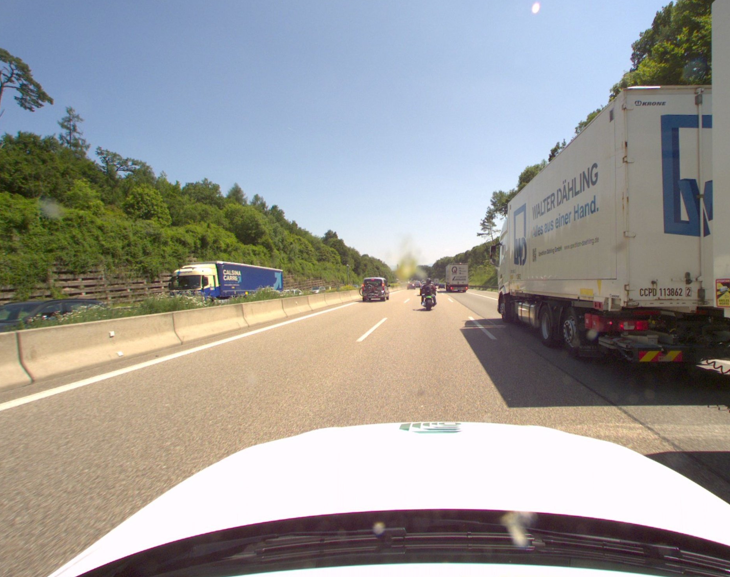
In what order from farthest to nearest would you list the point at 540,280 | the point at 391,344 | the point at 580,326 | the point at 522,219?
1. the point at 522,219
2. the point at 391,344
3. the point at 540,280
4. the point at 580,326

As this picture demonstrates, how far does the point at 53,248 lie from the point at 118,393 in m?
35.6

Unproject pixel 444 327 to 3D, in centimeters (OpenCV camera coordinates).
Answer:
(262, 124, 1184)

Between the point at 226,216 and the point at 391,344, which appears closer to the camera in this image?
the point at 391,344

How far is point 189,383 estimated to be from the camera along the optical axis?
6360 millimetres

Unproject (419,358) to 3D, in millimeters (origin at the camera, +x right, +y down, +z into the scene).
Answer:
(1120, 1339, 7324)

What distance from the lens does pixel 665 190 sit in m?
3.86

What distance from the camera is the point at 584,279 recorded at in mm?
5813

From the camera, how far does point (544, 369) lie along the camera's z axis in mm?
6004

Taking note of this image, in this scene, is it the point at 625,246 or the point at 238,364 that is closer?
the point at 625,246

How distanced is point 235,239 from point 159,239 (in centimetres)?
3035

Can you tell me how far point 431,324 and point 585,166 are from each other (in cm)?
788

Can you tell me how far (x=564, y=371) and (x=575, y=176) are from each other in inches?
130

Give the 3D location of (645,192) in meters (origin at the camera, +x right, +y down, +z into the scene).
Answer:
(3.35, -1.13, 4.03)

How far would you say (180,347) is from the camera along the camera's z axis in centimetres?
1005

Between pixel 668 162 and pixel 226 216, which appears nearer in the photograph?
pixel 668 162

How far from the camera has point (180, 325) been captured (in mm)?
10593

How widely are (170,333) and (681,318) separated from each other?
10472 mm

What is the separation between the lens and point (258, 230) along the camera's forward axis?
78.6 m

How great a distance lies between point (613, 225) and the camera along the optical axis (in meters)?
4.79

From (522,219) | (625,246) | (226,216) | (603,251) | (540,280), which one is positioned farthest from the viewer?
(226,216)

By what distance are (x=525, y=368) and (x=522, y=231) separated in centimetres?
491

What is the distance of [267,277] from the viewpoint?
142ft
